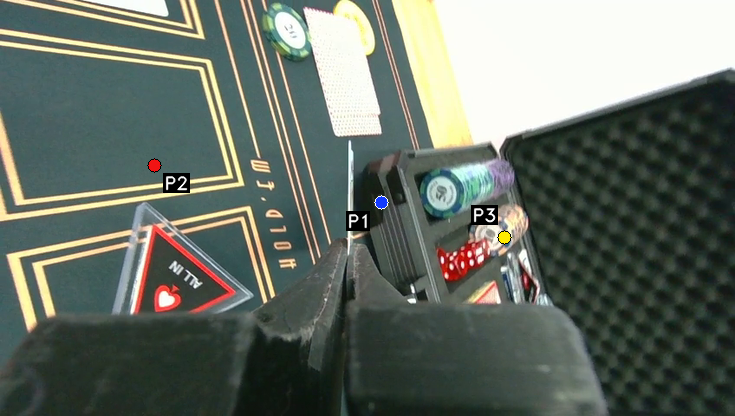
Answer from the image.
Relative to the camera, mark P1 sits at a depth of 27.0 cm.
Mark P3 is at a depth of 34.3 cm.
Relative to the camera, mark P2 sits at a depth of 18.5 cm.
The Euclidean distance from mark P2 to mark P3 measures 28.7 cm.
